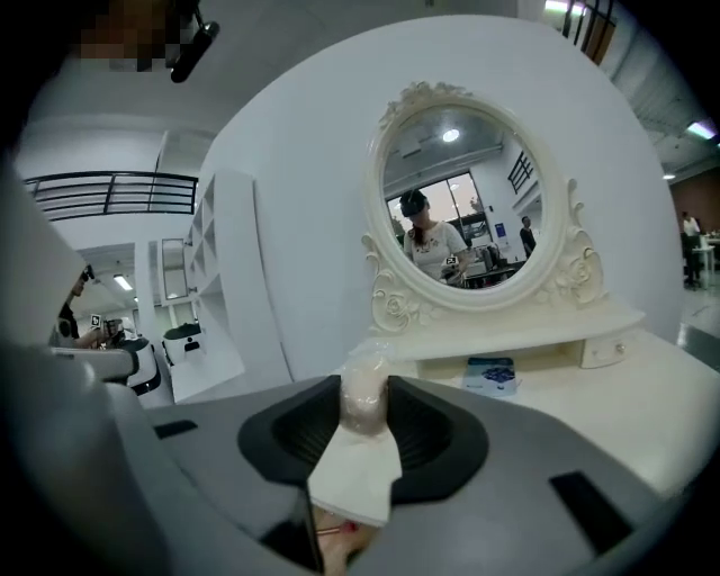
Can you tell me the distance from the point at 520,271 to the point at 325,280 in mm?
631

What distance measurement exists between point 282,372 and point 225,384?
1.064ft

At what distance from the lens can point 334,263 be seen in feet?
2.05

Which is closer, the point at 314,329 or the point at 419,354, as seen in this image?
the point at 419,354

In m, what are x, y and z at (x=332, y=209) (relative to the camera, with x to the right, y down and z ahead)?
(-0.112, -0.305, 0.591)

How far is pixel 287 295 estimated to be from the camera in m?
0.81

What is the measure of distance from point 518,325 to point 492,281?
0.413 ft

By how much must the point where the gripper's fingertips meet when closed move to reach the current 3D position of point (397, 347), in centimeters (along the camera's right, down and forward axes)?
(9.8, 9.2, 31.9)

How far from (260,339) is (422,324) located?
80.4 cm

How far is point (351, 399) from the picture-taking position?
10.0cm

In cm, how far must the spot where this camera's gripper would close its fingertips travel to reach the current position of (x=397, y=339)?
38.9

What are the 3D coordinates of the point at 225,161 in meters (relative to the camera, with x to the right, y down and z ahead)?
(-1.331, -1.267, 1.135)

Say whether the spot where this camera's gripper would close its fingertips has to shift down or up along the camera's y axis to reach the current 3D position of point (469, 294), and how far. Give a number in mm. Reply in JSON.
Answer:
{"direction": "up", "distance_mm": 47}

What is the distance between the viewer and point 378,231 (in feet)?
1.55

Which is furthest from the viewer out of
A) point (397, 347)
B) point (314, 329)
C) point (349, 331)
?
point (314, 329)

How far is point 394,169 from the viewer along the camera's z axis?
0.45 metres

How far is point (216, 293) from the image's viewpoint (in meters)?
1.14

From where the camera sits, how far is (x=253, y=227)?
85.5 cm

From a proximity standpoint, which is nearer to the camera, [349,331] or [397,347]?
[397,347]

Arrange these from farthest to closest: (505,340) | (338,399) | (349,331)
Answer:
1. (349,331)
2. (505,340)
3. (338,399)

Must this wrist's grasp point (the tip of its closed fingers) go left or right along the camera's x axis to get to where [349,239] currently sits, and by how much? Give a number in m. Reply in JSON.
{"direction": "left", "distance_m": 0.039}

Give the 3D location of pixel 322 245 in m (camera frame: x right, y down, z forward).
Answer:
(-0.157, -0.179, 0.642)

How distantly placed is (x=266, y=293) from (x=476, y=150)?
1.09 m

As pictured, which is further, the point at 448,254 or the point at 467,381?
the point at 448,254

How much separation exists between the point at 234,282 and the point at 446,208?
946 mm

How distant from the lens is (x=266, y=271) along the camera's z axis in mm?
880

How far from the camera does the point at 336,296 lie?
0.64 metres
